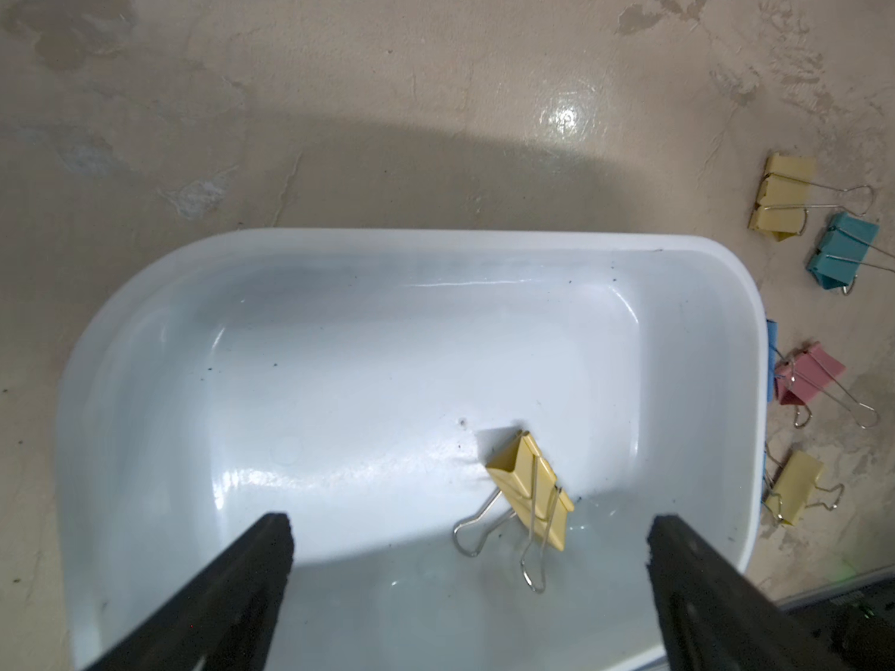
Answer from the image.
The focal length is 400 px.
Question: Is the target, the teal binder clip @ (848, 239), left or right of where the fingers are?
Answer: Right

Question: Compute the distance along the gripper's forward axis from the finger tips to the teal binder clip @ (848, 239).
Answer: 22.9 cm

